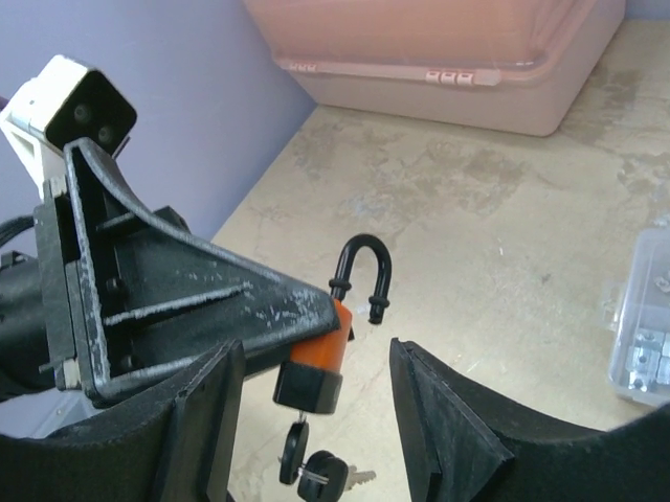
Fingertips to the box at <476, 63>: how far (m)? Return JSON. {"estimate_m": 0.394}
